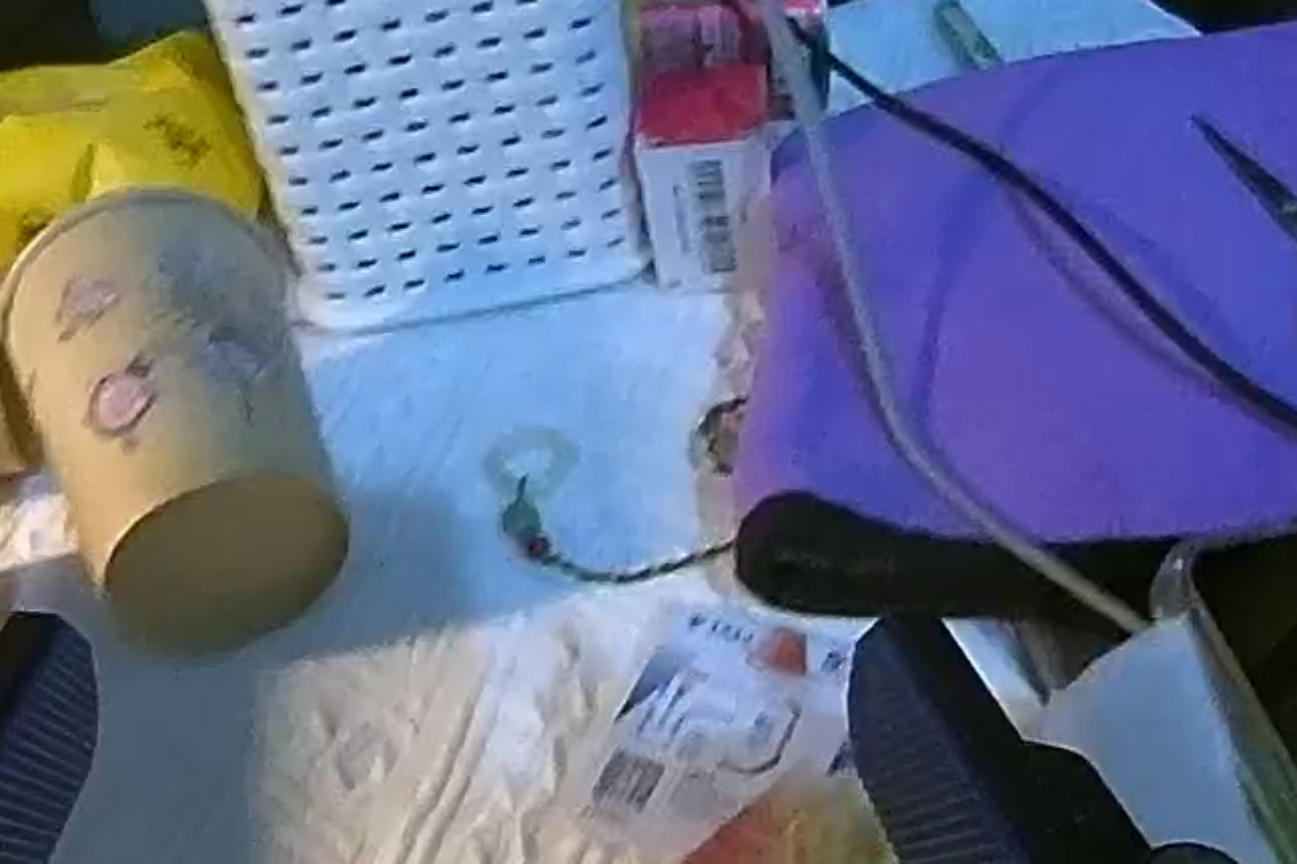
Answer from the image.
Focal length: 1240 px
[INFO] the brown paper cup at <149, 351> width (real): 6 centimetres
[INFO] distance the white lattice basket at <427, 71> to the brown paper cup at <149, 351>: 10 centimetres
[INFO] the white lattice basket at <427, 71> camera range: 30 centimetres
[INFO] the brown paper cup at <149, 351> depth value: 25 centimetres
